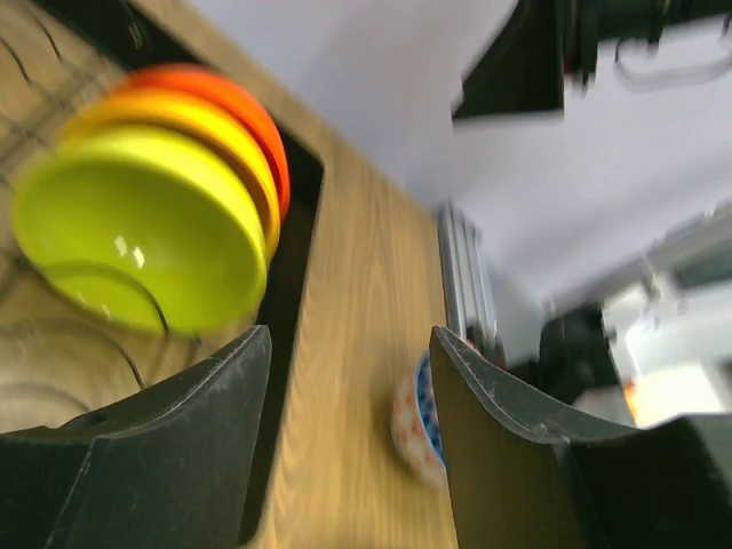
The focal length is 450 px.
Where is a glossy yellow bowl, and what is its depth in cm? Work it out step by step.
Location: (133, 216)
Edge pixels: (13, 219), (262, 237)
Span in the image = sqrt((262 - 13)**2 + (237 - 219)**2) = 250 px
Actual span ~ 10.3 cm
Depth = focal length * actual span / span in the image = 450 * 10.3 / 250 = 18.5 cm
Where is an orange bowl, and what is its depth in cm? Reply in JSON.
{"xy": [197, 80], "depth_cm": 22.3}
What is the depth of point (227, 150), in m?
0.202
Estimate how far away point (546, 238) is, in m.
0.739
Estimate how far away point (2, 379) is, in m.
0.199
